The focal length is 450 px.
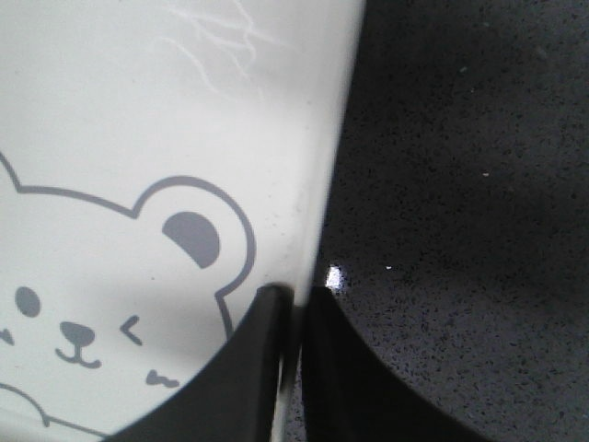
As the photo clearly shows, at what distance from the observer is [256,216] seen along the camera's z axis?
11.7 centimetres

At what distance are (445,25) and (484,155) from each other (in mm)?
67

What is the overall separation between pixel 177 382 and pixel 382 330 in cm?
14.2

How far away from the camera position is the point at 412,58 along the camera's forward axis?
0.765 ft

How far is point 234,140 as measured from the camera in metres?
0.114

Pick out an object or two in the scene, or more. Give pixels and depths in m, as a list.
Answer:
- tray [138, 110]: 0.116 m

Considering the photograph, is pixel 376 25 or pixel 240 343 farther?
pixel 376 25

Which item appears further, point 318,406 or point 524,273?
point 524,273

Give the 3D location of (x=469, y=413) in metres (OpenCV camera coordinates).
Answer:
(0.094, 0.114, 0.247)

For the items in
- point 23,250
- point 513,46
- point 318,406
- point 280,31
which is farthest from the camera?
point 513,46

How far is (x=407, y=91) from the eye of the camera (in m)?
0.236

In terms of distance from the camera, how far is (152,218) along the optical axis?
12.1cm

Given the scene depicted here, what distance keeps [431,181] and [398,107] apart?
42mm

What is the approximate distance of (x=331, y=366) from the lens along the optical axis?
79 millimetres

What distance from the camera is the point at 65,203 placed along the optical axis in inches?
4.93

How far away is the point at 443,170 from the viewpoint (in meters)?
0.236

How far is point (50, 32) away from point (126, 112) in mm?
28

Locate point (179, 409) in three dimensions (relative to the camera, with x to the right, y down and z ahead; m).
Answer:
(-0.016, 0.030, 0.066)
